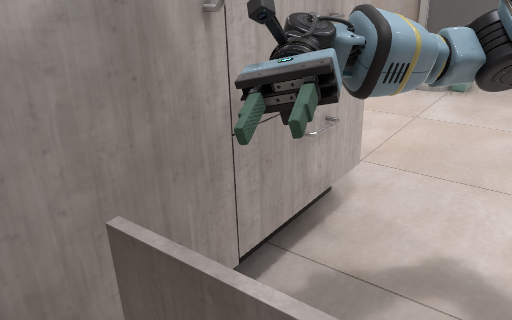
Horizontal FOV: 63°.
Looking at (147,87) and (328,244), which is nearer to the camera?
(147,87)

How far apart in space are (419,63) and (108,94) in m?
0.409

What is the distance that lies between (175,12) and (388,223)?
2.698 ft

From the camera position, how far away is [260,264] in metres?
0.991

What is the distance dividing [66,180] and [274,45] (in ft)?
1.447

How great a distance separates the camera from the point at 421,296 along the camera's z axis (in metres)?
0.876

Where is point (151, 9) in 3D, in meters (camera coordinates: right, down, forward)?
(-0.134, -0.192, 0.539)

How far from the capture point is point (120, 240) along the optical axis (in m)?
0.443

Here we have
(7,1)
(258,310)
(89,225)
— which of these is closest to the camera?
(258,310)

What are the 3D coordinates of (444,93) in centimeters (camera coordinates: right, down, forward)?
(105.1, -37.1, 235.1)

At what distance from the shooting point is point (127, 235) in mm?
430

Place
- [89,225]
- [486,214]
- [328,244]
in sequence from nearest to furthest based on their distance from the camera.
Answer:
[89,225], [328,244], [486,214]

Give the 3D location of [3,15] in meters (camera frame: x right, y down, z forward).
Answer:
(-0.243, -0.139, 0.405)

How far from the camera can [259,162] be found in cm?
81.1

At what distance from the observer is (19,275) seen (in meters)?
0.474

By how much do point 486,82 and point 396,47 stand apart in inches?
7.19

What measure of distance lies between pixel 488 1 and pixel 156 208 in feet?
9.581

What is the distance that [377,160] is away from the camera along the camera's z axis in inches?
60.15

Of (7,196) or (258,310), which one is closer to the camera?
(258,310)

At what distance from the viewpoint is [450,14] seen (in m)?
2.910

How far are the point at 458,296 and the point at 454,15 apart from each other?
2572mm

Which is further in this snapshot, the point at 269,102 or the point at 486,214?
the point at 486,214

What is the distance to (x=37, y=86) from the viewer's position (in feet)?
1.460
